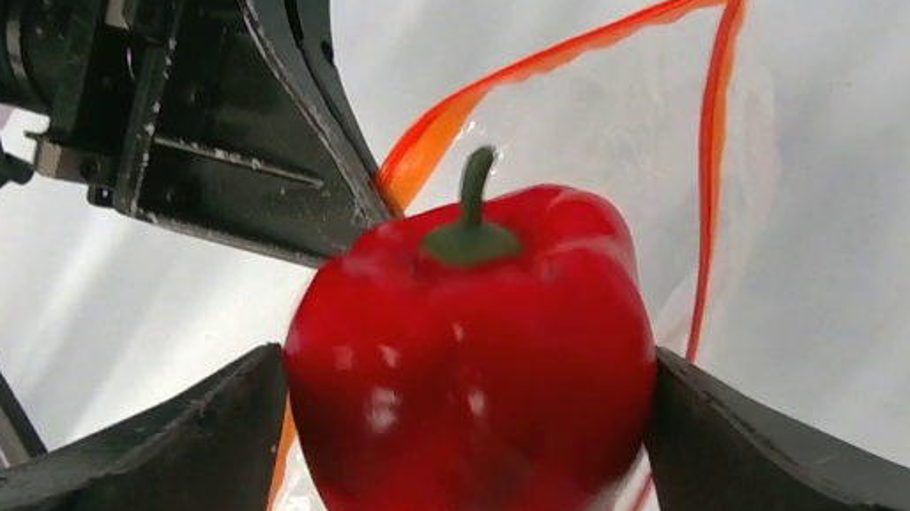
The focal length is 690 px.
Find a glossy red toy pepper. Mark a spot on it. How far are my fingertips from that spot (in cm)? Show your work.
Where the fingertips would meet: at (461, 356), depth ≈ 14.9 cm
Glossy red toy pepper: at (467, 384), depth ≈ 11.6 cm
Ahead = object depth - fingertip depth = 11.6 - 14.9 = -3.3 cm
Right of the fingertips ≈ 0.1 cm
Down from the fingertips ≈ 0.1 cm
Total distance = sqrt(ahead^2 + right^2 + down^2) = sqrt((-3.3)^2 + 0.1^2 + 0.1^2) = 3.3 cm
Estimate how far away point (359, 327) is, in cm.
11.9
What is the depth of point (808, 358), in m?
0.33
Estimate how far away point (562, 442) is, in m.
0.12
